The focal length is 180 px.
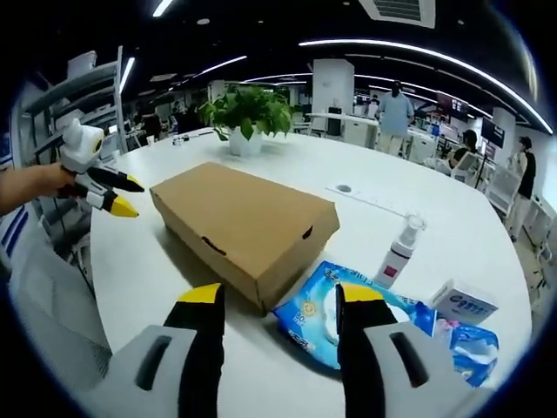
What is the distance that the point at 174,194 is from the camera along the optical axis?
26.9cm

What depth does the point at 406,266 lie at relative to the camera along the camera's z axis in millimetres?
243

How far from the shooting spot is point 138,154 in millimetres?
996

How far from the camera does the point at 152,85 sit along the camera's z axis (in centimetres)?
412.4

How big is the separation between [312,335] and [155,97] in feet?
23.55

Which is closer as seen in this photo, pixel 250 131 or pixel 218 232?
pixel 218 232

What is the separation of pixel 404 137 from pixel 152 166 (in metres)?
2.83

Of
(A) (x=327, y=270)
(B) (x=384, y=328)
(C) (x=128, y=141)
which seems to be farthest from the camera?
(C) (x=128, y=141)

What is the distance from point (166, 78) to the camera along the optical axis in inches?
165.07

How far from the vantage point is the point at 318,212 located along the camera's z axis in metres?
0.22

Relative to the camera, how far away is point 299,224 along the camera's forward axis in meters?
0.20

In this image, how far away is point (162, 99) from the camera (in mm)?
4596

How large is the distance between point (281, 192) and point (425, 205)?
17.14 inches

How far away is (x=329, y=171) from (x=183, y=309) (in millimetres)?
577

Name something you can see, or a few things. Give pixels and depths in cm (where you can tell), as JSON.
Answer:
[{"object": "closed brown cardboard shoe box", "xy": [243, 225], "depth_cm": 20.4}, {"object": "small white carton", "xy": [463, 306]}, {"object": "blue wipes pack", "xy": [331, 311], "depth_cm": 16.5}, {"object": "spray bottle", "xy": [399, 252], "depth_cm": 16.8}]

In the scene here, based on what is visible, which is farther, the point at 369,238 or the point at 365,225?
the point at 365,225

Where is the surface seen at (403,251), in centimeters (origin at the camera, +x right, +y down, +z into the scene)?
(13.6, 5.0, 16.4)

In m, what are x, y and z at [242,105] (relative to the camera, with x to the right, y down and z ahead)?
(-0.129, -0.348, 0.561)
